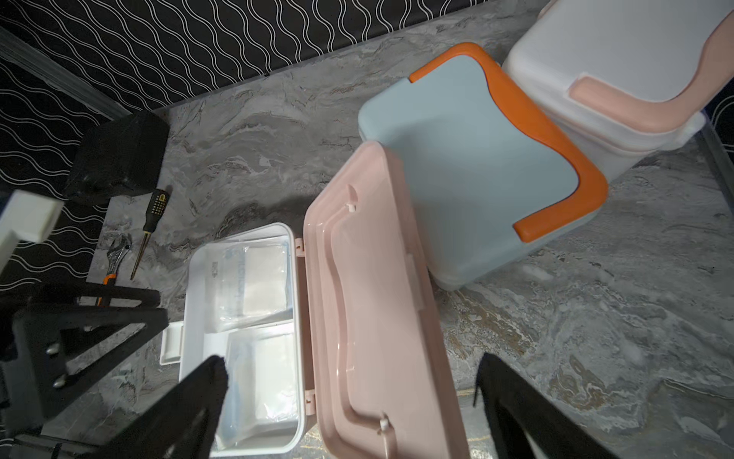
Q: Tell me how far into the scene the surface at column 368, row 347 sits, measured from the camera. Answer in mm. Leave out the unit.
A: 213
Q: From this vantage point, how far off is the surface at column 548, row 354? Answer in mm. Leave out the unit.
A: 306
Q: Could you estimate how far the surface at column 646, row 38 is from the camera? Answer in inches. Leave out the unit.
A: 9.0
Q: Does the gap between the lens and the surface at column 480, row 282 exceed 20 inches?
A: No.
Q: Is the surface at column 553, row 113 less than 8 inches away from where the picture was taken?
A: No.
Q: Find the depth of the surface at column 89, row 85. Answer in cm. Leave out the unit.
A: 67.3
